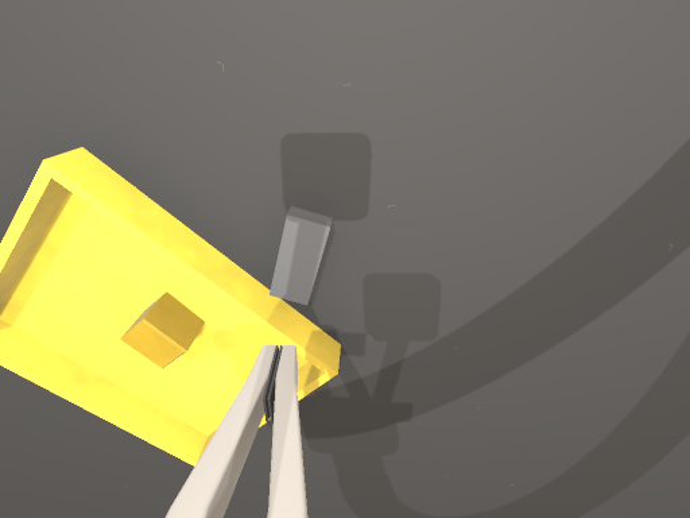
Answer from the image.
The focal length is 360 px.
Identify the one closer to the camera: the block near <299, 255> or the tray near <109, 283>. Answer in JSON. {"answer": "block"}
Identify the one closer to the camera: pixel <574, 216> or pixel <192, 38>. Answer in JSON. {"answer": "pixel <192, 38>"}
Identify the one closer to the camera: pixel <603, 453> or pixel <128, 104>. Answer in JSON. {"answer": "pixel <128, 104>"}
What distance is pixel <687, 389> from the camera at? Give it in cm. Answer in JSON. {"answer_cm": 28.8}
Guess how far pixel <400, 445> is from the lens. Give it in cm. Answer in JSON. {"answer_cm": 34.9}
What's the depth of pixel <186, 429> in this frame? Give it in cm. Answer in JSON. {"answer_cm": 34.3}
